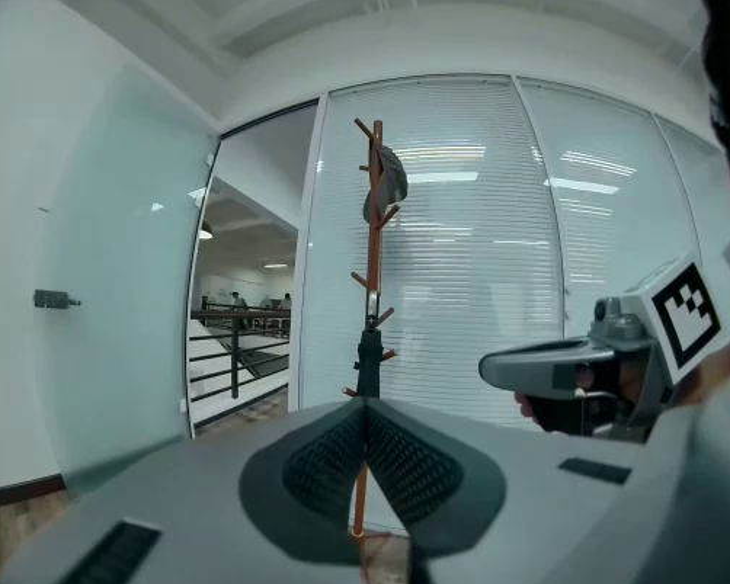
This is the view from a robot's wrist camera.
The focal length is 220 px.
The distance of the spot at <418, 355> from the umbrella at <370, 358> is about 35 centimetres.
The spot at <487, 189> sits 80 centimetres from the camera.
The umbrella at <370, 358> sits 53 centimetres from the camera.
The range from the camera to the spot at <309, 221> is 98 centimetres.
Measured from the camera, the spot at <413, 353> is 82 centimetres away.
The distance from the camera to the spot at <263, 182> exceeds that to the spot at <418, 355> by 129 centimetres.
